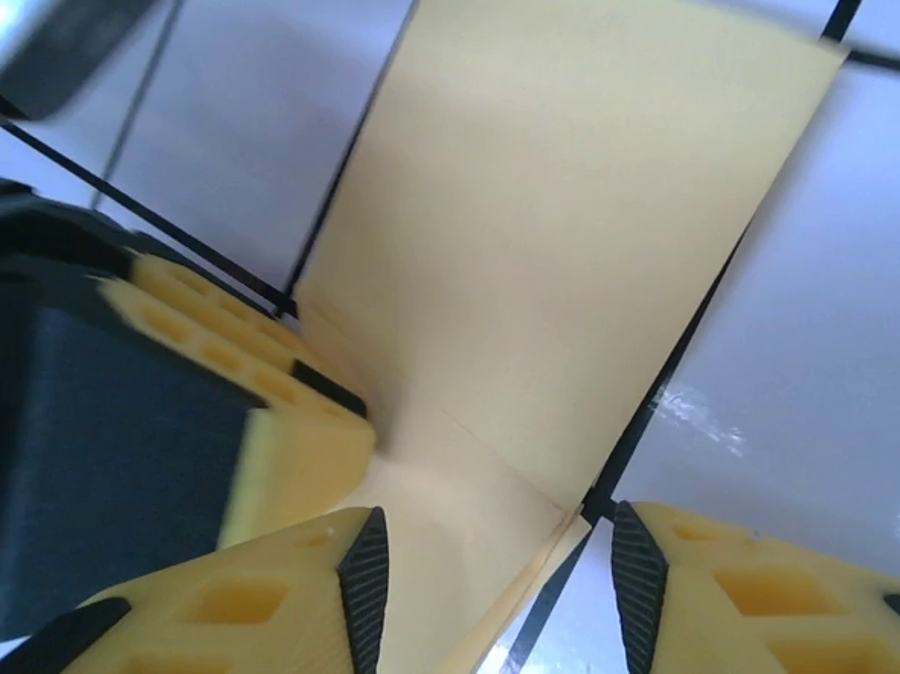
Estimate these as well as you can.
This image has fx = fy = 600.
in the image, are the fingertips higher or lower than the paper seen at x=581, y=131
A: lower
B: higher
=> A
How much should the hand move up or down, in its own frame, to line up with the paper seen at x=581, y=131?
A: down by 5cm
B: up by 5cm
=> B
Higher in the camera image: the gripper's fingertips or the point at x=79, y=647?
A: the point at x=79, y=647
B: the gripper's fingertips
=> B
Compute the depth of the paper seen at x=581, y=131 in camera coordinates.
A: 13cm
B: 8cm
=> A
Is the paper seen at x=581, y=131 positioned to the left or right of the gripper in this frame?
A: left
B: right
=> B
